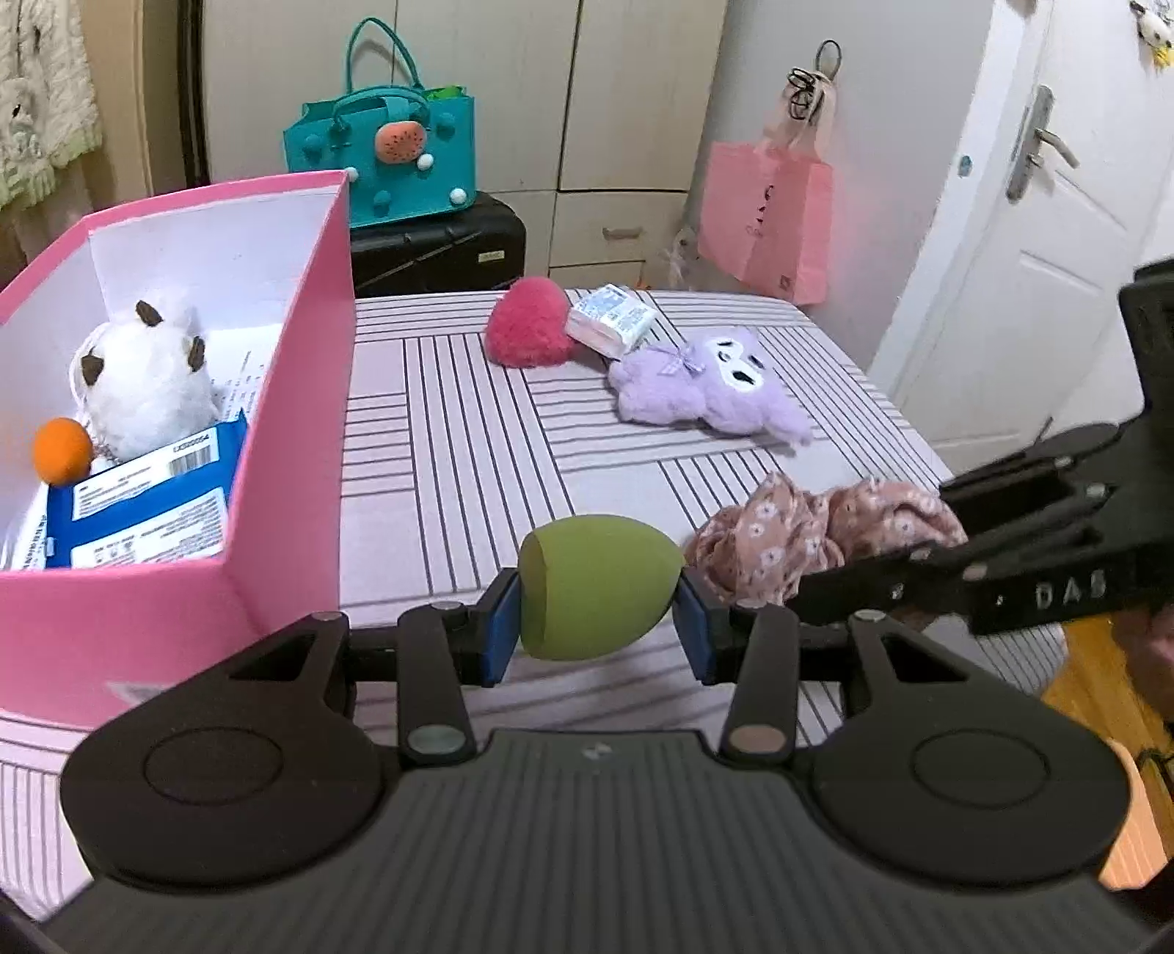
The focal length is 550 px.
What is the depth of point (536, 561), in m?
0.14
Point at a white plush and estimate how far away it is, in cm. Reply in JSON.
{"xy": [144, 385], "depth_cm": 19.3}
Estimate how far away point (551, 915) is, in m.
0.03
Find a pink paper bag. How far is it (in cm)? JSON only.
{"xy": [768, 194], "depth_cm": 88.4}
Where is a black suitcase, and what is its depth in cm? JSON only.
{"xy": [475, 249], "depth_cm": 85.2}
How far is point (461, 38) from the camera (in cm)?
75.6
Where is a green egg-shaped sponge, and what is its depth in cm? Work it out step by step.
Location: (596, 577)
Endpoints: (522, 587), (674, 587)
Span in pixels = 674 − 522 = 152 px
Physical span ≈ 4.0 cm
Depth = focal length × physical span ÷ span in pixels = 550 × 4.0 ÷ 152 = 14.5 cm
